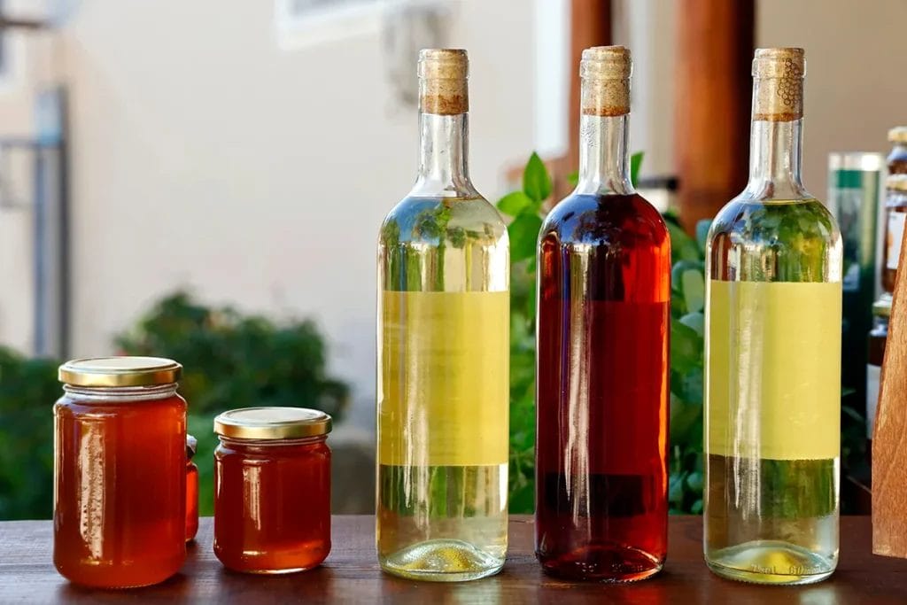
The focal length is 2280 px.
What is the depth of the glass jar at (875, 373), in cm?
152.8
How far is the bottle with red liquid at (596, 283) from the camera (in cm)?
128.3
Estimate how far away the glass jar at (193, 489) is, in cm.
137.9
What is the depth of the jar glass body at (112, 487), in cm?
126.9
